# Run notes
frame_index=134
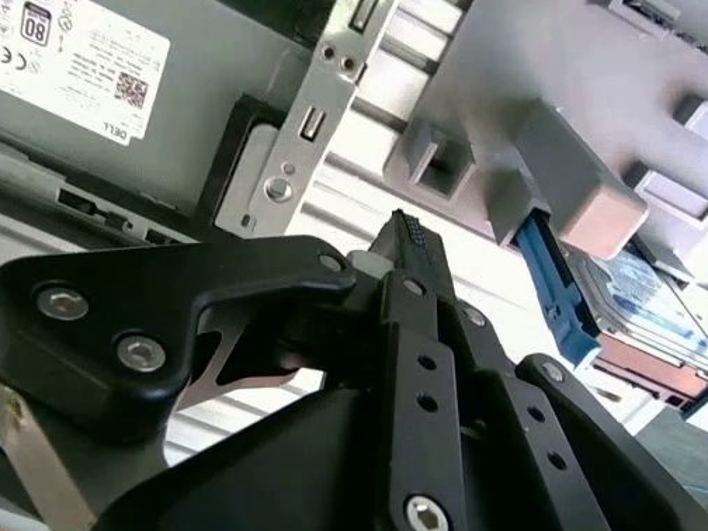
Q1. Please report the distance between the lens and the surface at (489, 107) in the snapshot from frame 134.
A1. I'd say 0.339 m.

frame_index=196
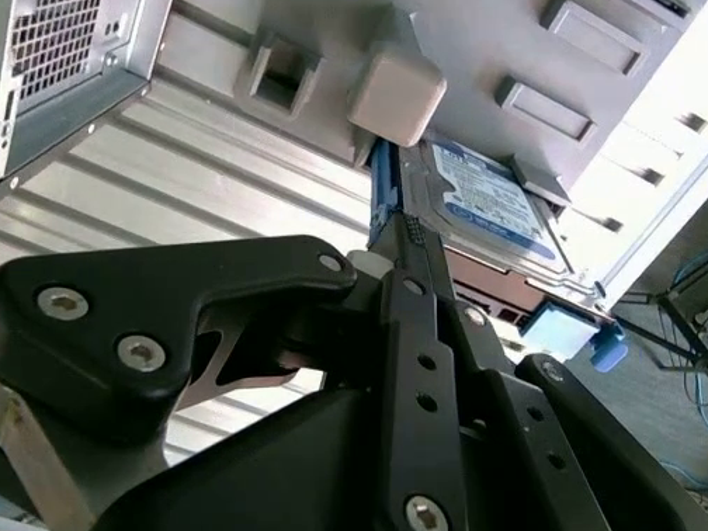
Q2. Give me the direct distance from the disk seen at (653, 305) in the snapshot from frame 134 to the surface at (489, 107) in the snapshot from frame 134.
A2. ~0.149 m

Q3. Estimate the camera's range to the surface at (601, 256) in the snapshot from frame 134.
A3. Depth: 0.231 m.

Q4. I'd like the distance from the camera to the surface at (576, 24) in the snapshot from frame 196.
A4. It's roughly 0.300 m from the lens.

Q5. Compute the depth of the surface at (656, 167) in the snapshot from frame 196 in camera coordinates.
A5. It's roughly 0.356 m from the lens.

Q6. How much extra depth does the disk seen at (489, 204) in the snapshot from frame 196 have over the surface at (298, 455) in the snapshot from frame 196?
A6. Something like 0.199 m.

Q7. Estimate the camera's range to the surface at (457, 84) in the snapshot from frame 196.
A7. The depth is 0.326 m.

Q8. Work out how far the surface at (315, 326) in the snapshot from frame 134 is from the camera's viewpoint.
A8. Close to 0.110 m.

